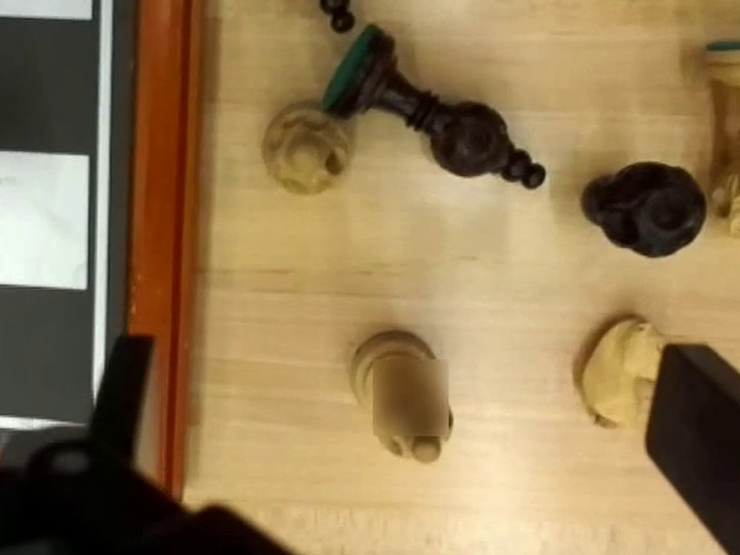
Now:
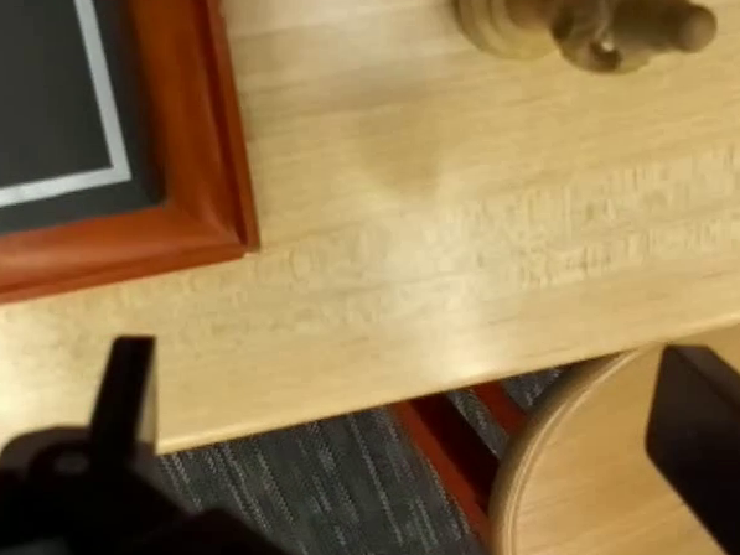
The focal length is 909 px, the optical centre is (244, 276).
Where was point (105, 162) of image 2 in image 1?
hidden
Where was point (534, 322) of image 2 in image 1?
out of view
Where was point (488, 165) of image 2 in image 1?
[357, 485]
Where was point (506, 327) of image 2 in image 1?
out of view
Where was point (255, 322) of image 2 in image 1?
hidden
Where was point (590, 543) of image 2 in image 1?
out of view
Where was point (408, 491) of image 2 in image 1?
out of view
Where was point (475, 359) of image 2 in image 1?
out of view
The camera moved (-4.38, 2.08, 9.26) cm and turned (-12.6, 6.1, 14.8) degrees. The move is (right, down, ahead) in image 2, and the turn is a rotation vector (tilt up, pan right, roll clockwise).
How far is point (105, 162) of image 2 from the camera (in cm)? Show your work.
In image 1: hidden, so can't triangulate
Estimated depth: about 18.4 cm
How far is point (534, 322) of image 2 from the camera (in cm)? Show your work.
In image 1: out of view, so can't triangulate
Estimated depth: about 22.7 cm
